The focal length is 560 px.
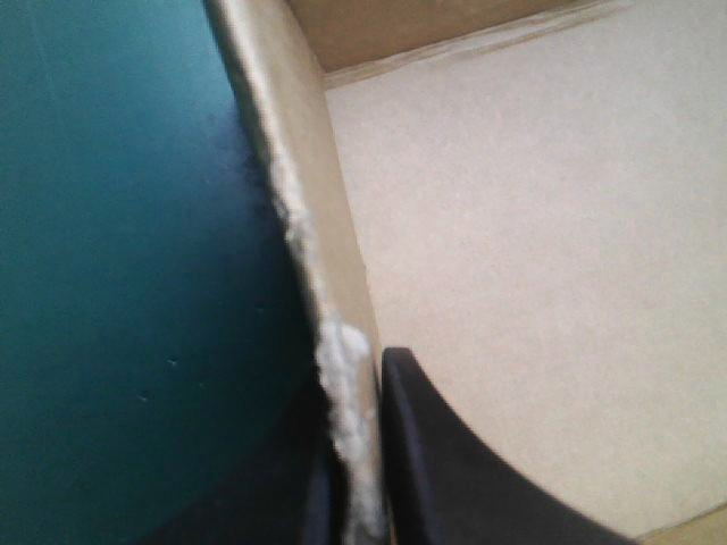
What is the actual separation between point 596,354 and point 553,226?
1.57 inches

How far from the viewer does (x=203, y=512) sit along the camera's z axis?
2.55 inches

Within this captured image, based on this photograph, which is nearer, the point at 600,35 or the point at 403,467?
the point at 403,467

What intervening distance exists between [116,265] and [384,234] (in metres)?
0.076

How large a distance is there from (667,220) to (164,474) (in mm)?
164

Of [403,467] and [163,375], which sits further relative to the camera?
[163,375]

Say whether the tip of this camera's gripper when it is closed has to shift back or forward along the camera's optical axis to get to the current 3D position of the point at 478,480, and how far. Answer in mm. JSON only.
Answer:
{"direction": "back", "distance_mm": 49}

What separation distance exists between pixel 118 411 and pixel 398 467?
0.348 feet

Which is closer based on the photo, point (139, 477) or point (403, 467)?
point (403, 467)

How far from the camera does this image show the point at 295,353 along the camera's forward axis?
0.544 feet

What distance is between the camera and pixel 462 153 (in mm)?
162

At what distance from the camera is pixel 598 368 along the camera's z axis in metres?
0.166

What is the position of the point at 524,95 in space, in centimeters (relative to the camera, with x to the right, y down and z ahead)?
(4.8, -4.3, 16.3)

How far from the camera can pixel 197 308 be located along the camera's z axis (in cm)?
16.2

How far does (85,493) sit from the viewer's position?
160 millimetres

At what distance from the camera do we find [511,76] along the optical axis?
0.163 m

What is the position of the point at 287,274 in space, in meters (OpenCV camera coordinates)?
(-0.021, 0.009, 0.165)

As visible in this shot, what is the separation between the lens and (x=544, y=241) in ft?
0.544

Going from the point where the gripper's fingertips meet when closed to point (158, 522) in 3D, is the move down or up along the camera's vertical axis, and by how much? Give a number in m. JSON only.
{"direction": "down", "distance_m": 0.049}

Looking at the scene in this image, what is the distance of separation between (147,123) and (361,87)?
0.200 ft

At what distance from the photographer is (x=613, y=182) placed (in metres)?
0.166

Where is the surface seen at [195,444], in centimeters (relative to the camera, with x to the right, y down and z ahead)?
(-4.7, 5.8, 16.3)

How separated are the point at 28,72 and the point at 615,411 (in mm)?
192

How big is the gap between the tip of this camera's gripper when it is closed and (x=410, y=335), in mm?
43

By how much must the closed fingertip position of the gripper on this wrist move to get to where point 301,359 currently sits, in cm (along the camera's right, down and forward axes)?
(-1.9, 0.2, 4.6)
